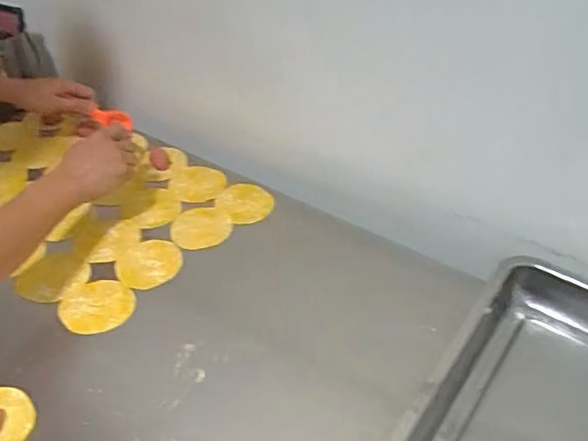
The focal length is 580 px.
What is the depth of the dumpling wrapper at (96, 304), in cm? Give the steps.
Endpoints: (57, 315), (136, 299)
True span ≈ 9.5 cm
Apparent span = √((136 − 57)² + (315 − 299)²) = 81 px
Distance = focal length × true span ÷ apparent span = 580 × 9.5 ÷ 81 = 68.0 cm
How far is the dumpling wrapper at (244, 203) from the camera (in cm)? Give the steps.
Endpoints: (214, 203), (275, 203)
True span ≈ 8.6 cm
Apparent span = 275 − 214 = 61 px
Distance = focal length × true span ÷ apparent span = 580 × 8.6 ÷ 61 = 81.8 cm
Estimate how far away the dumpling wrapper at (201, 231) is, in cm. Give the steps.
Endpoints: (169, 233), (232, 222)
True span ≈ 8.7 cm
Apparent span = √((232 − 169)² + (233 − 222)²) = 64 px
Distance = focal length × true span ÷ apparent span = 580 × 8.7 ÷ 64 = 78.8 cm
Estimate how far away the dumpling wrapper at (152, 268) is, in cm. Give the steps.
Endpoints: (114, 264), (182, 264)
True span ≈ 8.7 cm
Apparent span = 182 − 114 = 68 px
Distance = focal length × true span ÷ apparent span = 580 × 8.7 ÷ 68 = 74.2 cm
